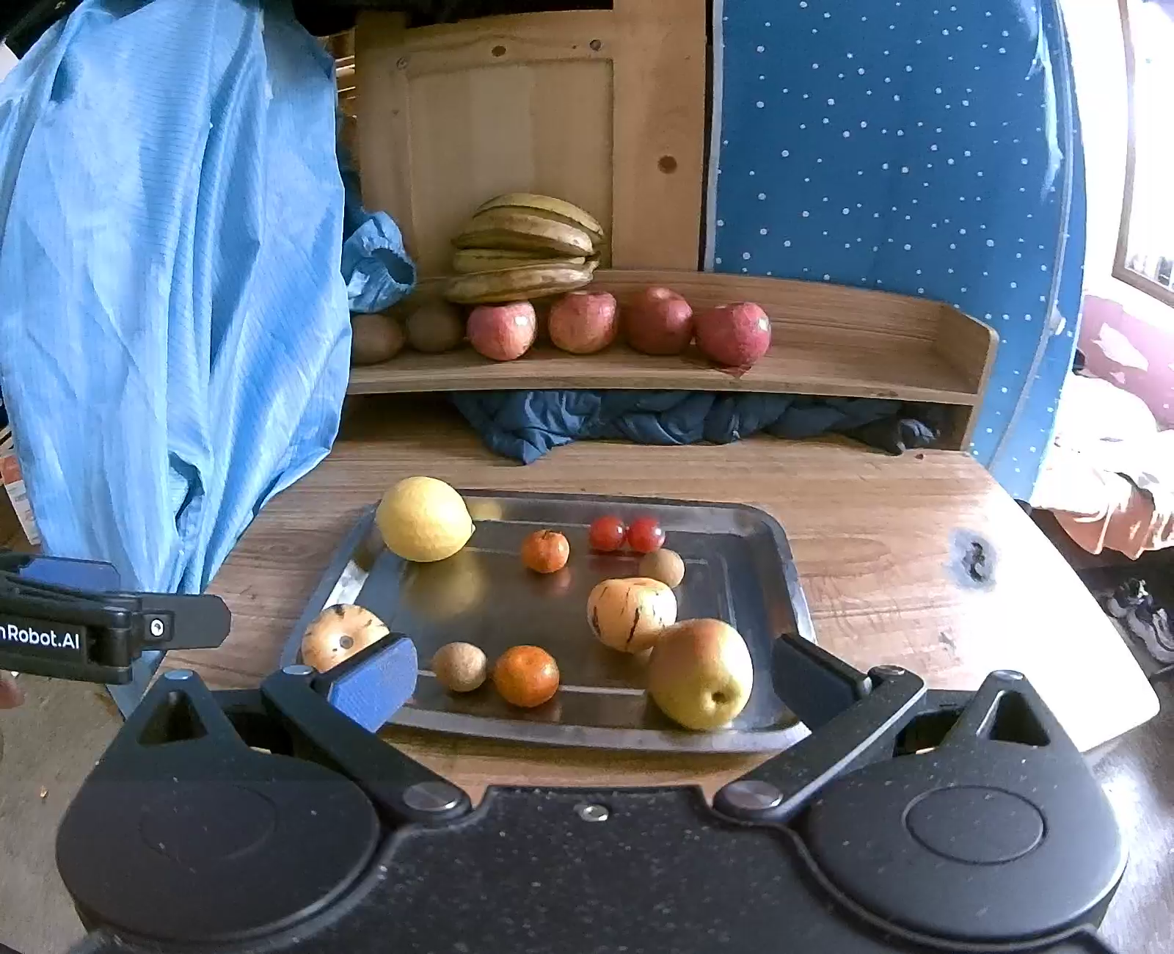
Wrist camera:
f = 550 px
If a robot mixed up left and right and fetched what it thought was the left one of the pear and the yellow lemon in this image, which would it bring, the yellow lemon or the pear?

the pear

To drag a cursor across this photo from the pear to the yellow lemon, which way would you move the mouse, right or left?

left

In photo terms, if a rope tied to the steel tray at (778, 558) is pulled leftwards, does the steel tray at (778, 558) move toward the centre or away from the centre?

toward the centre

